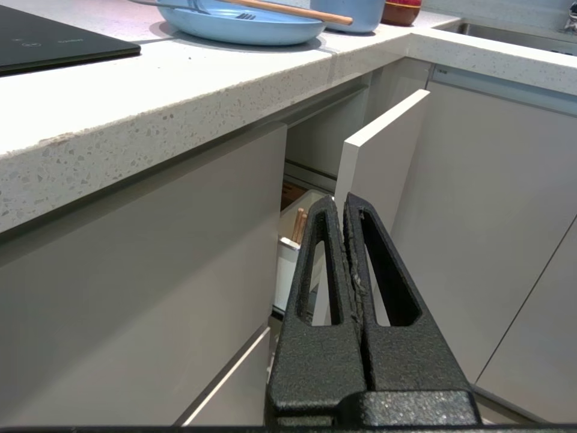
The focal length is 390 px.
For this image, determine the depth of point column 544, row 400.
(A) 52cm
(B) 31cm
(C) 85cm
C
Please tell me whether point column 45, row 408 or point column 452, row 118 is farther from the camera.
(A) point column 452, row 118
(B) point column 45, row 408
A
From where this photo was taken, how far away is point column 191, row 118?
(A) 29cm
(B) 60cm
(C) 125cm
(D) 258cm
A
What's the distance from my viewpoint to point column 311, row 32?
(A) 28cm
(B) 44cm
B
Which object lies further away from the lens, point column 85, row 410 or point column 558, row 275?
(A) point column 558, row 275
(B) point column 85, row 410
A
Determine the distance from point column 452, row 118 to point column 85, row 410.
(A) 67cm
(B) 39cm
A
